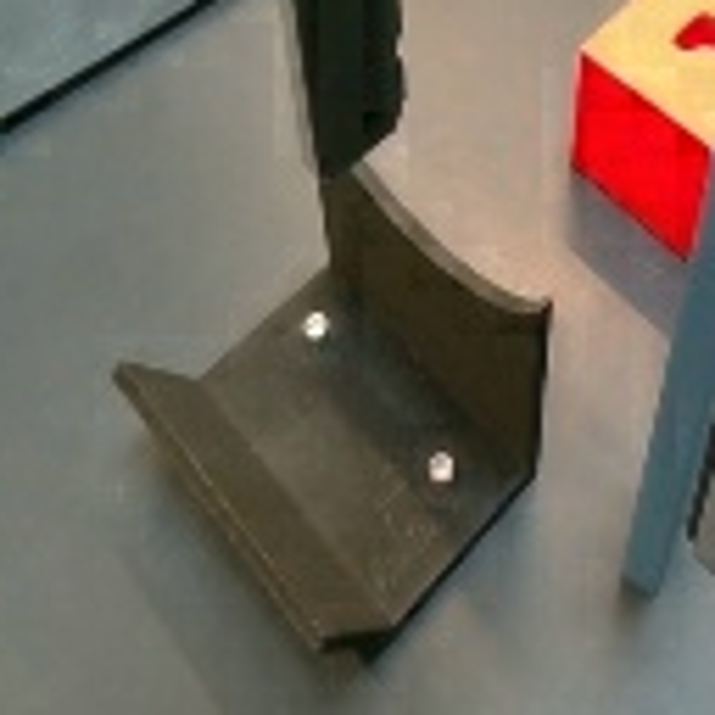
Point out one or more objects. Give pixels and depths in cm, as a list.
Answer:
- fixture (349, 455): 34.2 cm
- board (661, 142): 36.7 cm

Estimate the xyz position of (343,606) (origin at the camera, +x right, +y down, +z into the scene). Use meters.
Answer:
(-0.004, 0.063, 0.294)

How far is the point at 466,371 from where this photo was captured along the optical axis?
0.334 metres

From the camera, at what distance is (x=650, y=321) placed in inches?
14.53

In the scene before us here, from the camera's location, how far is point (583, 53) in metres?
0.383

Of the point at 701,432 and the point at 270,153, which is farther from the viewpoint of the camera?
the point at 270,153

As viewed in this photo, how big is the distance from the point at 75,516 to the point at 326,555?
0.337 feet

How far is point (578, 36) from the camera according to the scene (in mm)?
469

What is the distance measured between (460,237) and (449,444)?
0.306 feet

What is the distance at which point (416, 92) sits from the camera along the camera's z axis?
0.456 m

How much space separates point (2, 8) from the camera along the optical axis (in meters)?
0.467

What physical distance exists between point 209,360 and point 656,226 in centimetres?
20.4

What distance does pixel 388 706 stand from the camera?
0.298 metres

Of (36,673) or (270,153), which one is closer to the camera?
(36,673)

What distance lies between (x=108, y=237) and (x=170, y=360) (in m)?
0.067

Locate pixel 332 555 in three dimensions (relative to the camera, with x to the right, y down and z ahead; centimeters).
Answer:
(-0.9, 5.5, 31.9)

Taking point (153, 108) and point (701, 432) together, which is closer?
point (701, 432)

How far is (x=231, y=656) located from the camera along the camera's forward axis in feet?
1.029
